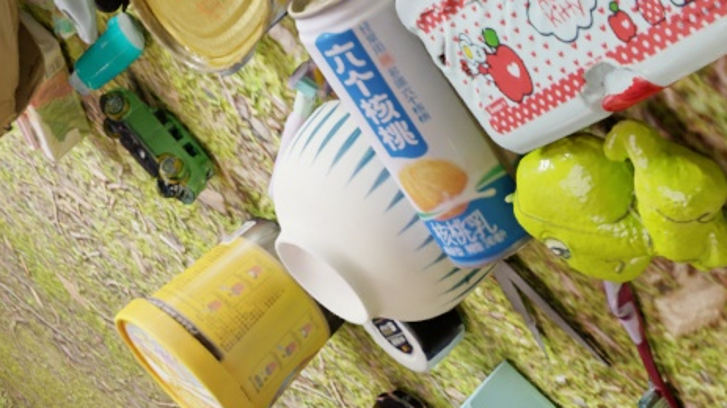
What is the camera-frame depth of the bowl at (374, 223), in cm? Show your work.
Opposite edges: (284, 138), (440, 315)
True span across the line of sight ≈ 11.3 cm
Apparent span = √((440 - 284)² + (315 - 138)²) = 236 px
Focal length ≈ 1440 px
Distance = focal length · true span / apparent span = 1440 · 11.3 / 236 = 68.9 cm
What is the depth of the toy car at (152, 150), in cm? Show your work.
Opposite edges: (109, 89), (202, 191)
True span across the line of sight ≈ 8.9 cm
Apparent span = √((202 - 109)² + (191 - 89)²) = 138 px
Distance = focal length · true span / apparent span = 1440 · 8.9 / 138 = 92.9 cm
